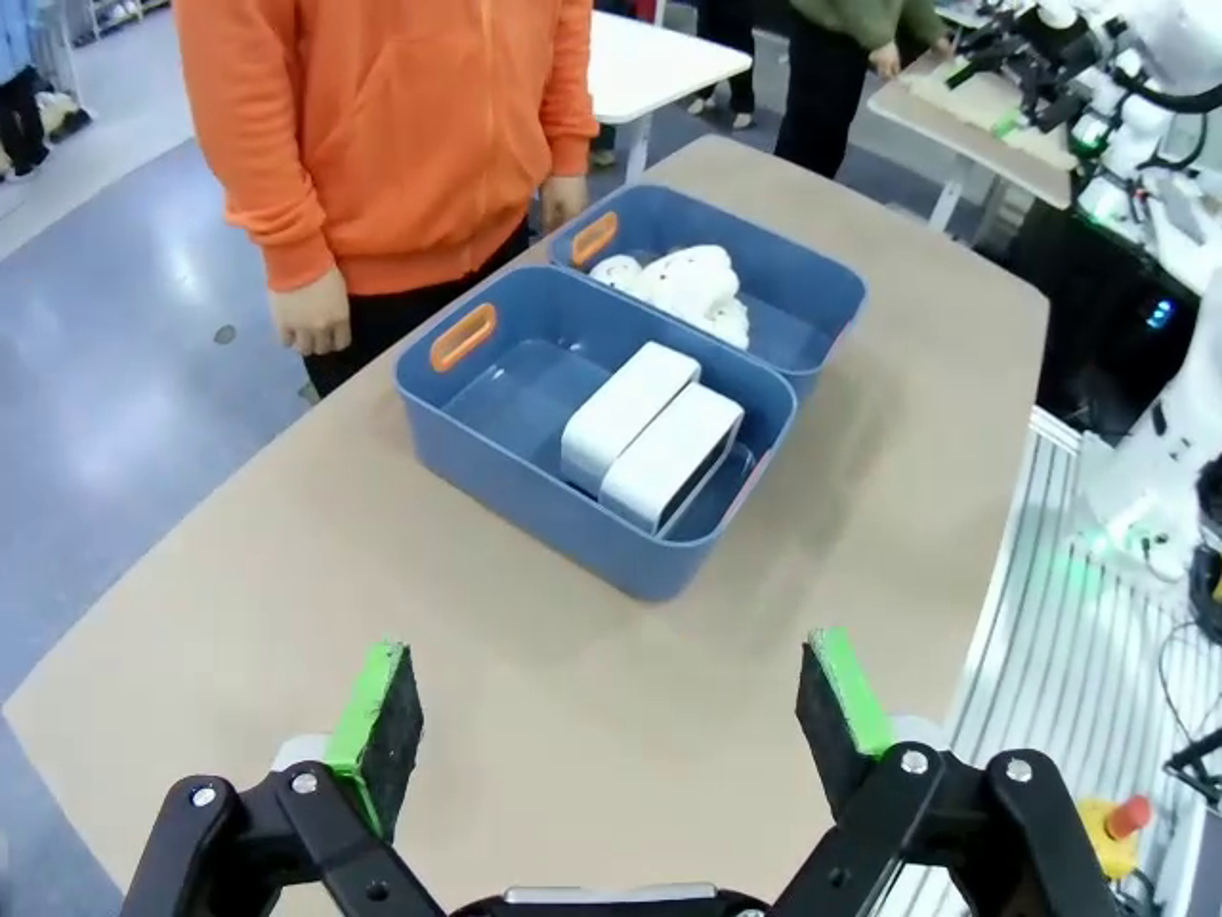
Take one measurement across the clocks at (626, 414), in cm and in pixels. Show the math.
Real span ≈ 4.7 cm
Edges: (598, 390), (643, 429)
Span in pixels = √((643 − 598)² + (429 − 390)²) = 60 px
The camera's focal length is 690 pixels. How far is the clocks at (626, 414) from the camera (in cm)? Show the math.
Distance = focal length × real span ÷ span in pixels = 690 × 4.7 ÷ 60 = 54.0 cm
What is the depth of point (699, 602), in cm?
52.0
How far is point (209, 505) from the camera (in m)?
0.52
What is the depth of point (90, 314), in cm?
190.2
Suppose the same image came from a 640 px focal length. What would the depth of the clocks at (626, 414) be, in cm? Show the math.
Distance = focal length × real span ÷ span in pixels = 640 × 4.7 ÷ 60 = 50.1 cm
